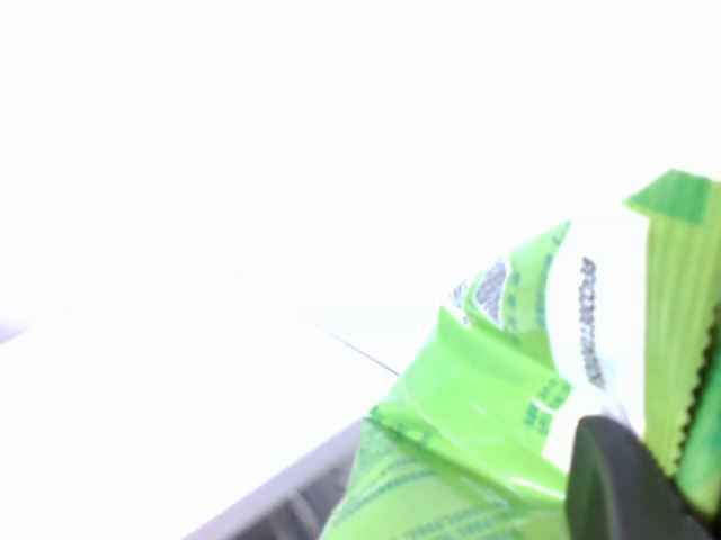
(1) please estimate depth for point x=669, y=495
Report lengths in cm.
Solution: Estimated at 8.7 cm.
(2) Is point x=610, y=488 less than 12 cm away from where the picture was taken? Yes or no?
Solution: yes
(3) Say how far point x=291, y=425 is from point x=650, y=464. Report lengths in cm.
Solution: Straight line: 57.3 cm.
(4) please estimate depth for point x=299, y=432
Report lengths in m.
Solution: About 0.638 m from the camera.
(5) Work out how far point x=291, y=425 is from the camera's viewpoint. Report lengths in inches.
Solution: Around 25.5 in.
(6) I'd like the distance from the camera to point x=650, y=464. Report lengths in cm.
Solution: That's 9.5 cm.
